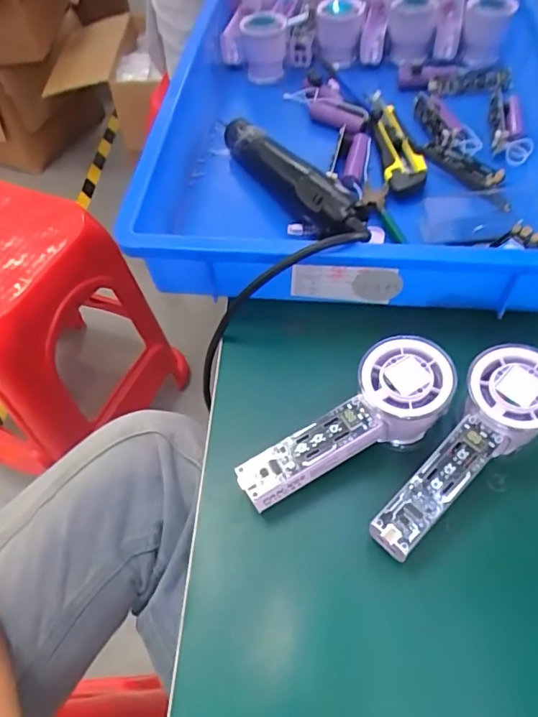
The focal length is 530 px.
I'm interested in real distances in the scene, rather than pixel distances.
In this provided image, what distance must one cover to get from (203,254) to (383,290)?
140mm

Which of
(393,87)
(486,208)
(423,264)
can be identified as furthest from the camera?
(393,87)

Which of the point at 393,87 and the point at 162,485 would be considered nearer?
the point at 162,485

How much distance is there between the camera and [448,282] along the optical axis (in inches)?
15.26

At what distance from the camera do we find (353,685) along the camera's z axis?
323 millimetres

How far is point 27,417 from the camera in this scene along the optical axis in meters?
0.933

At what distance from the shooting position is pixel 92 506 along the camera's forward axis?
1.379ft

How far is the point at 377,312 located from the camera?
42.3 centimetres

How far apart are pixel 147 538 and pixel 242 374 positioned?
0.148m

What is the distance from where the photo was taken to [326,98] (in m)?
0.592

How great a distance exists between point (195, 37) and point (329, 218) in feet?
1.043

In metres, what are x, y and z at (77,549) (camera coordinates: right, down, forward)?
(-0.149, 0.149, 0.411)

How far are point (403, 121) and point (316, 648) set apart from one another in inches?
19.97

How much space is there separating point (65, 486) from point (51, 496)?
15 millimetres

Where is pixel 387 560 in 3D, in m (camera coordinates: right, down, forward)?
(0.074, 0.127, 0.331)

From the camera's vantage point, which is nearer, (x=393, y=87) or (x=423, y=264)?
(x=423, y=264)

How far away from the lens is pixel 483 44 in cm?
61.5

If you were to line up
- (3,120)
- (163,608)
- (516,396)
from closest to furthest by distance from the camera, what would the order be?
1. (516,396)
2. (163,608)
3. (3,120)

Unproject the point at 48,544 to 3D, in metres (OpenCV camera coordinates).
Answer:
(-0.174, 0.148, 0.417)

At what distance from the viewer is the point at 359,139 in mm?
526

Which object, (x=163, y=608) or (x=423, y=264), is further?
(x=163, y=608)

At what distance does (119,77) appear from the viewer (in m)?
1.729

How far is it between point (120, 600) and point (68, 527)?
0.239 feet
